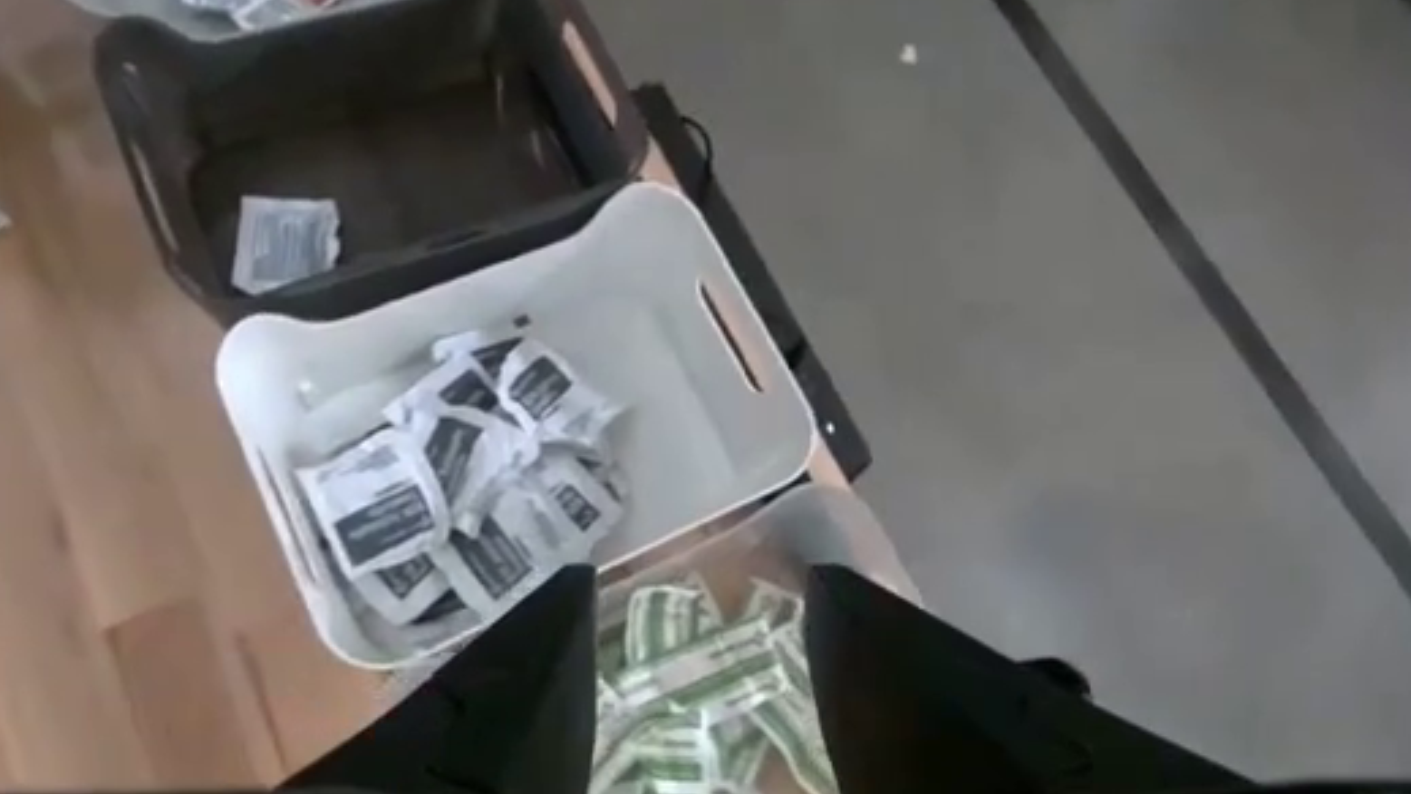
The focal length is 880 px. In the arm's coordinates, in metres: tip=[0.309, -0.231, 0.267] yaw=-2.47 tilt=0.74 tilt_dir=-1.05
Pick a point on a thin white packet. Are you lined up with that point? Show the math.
Thin white packet: at (376, 498)
Spot straight below the gripper: (568, 728)
Error right in the picture ≈ -0.081 m
Error up in the picture ≈ 0.085 m
Picture right, in the arm's axes = (cos(yaw), sin(yaw)) = (cos(-2.47), sin(-2.47)) = (-0.783, -0.622)
Picture up, in the arm's axes = (-sin(yaw), cos(yaw)) = (0.622, -0.783)
Move = error right · picture right + error up · picture up = -0.081 · (-0.783, -0.622) + 0.085 · (0.622, -0.783) = (0.116, -0.016) m
New position = tip + move = (0.309, -0.231) + (0.116, -0.016) = (0.425, -0.247) m
Length of the move = √(0.116² + (-0.016)²) = 0.117 m
Lined up (within 0.02 m)? 0.117 ≥ 0.02, so no
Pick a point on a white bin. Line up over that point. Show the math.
White bin: at (618, 292)
Spot straight below the gripper: (568, 728)
Error right in the picture ≈ 0.017 m
Error up in the picture ≈ 0.197 m
Picture right, in the arm's axes = (cos(yaw), sin(yaw)) = (cos(-2.47), sin(-2.47)) = (-0.783, -0.622)
Picture up, in the arm's axes = (-sin(yaw), cos(yaw)) = (0.622, -0.783)
Move = error right · picture right + error up · picture up = 0.017 · (-0.783, -0.622) + 0.197 · (0.622, -0.783) = (0.109, -0.165) m
New position = tip + move = (0.309, -0.231) + (0.109, -0.165) = (0.418, -0.396) m
Length of the move = √(0.109² + (-0.165)²) = 0.198 m
Lined up before moving (within 0.02 m)? 0.198 ≥ 0.02, so no
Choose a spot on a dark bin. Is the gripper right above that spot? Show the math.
Dark bin: at (406, 107)
Spot straight below the gripper: (568, 728)
Error right in the picture ≈ -0.091 m
Error up in the picture ≈ 0.297 m
Picture right, in the arm's axes = (cos(yaw), sin(yaw)) = (cos(-2.47), sin(-2.47)) = (-0.783, -0.622)
Picture up, in the arm's axes = (-sin(yaw), cos(yaw)) = (0.622, -0.783)
Move = error right · picture right + error up · picture up = -0.091 · (-0.783, -0.622) + 0.297 · (0.622, -0.783) = (0.256, -0.176) m
New position = tip + move = (0.309, -0.231) + (0.256, -0.176) = (0.565, -0.407) m
Length of the move = √(0.256² + (-0.176)²) = 0.311 m
Lined up (within 0.02 m)? 0.311 ≥ 0.02, so no
